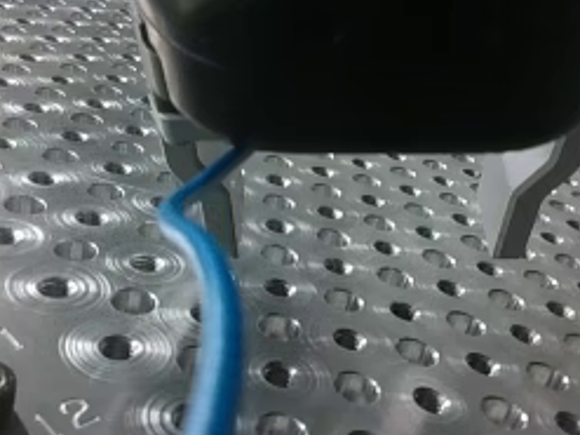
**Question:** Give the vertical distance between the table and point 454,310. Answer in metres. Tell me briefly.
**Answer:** Relative to the table, the height of point 454,310 is 0.000 m.

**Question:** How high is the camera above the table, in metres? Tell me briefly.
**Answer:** The camera is 0.080 m above the table.

